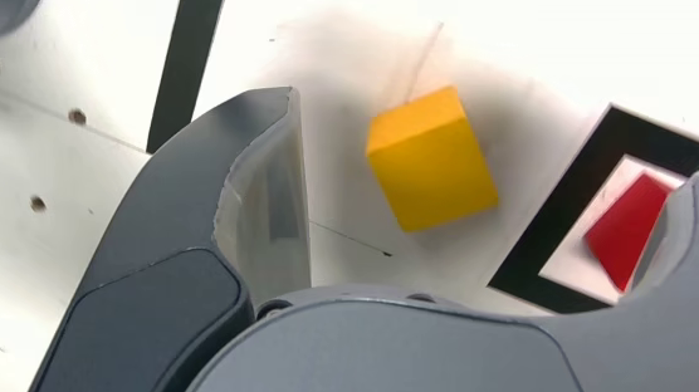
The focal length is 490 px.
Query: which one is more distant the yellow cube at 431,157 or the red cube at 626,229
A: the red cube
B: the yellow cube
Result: A
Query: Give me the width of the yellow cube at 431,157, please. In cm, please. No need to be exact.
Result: 4 cm
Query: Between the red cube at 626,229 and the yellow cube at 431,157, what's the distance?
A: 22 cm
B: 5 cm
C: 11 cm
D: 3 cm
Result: C
